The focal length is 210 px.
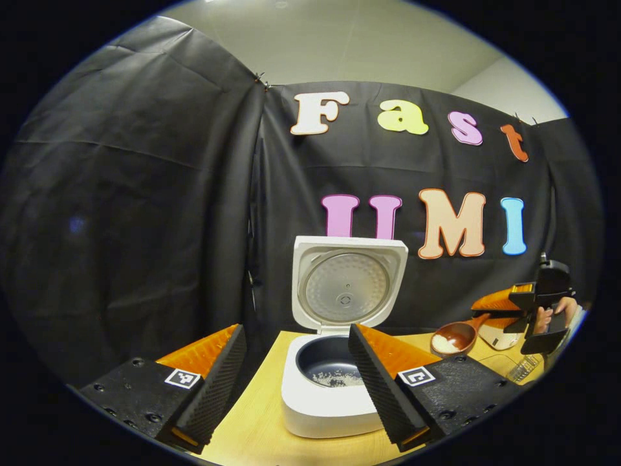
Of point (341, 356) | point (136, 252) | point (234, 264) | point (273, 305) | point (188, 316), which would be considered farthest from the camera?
point (273, 305)

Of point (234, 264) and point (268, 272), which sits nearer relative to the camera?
point (234, 264)

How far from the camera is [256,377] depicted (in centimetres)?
39.6

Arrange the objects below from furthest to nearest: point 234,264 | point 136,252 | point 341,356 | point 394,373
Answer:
point 234,264 → point 341,356 → point 136,252 → point 394,373

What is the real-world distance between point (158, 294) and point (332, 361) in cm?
45.9

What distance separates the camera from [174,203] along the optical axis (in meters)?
0.436

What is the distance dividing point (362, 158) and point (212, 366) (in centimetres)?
84.2

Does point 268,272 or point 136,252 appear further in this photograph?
point 268,272

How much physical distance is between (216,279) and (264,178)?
1.552 feet

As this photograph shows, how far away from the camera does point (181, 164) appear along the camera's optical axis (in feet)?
1.433

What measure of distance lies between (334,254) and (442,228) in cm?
54.8

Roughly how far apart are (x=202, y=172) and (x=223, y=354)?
57.9 centimetres

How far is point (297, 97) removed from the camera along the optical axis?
2.731 ft

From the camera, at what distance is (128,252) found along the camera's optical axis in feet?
1.000

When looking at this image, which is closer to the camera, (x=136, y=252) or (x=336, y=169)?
(x=136, y=252)

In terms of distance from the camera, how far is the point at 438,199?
0.670 m

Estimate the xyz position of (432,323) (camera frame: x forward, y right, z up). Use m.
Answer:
(0.697, 0.533, -0.435)

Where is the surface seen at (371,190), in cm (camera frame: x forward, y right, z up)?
(75.5, 23.6, 18.4)

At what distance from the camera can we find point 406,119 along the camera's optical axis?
70.2 cm

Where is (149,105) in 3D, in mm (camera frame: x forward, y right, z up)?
(275, -363, 345)

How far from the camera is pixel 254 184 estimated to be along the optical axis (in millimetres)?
789

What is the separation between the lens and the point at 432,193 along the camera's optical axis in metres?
0.673

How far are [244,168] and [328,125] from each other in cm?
43.2
